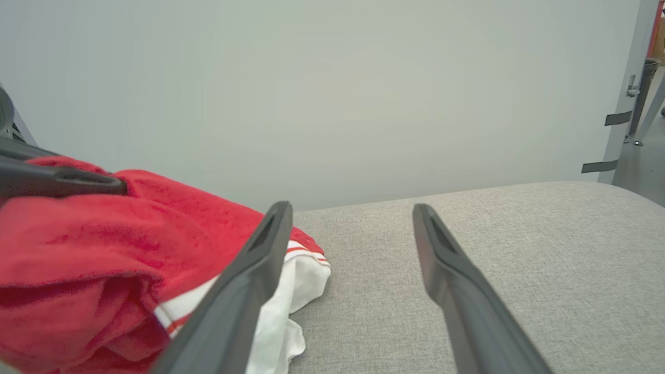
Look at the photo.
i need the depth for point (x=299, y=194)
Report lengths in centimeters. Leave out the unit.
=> 61.3
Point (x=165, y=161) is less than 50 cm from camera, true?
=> no
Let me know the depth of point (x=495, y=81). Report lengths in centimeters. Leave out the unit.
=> 48.2
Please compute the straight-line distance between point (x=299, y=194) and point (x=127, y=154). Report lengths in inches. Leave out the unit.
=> 13.9
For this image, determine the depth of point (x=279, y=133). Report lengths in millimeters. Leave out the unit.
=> 556
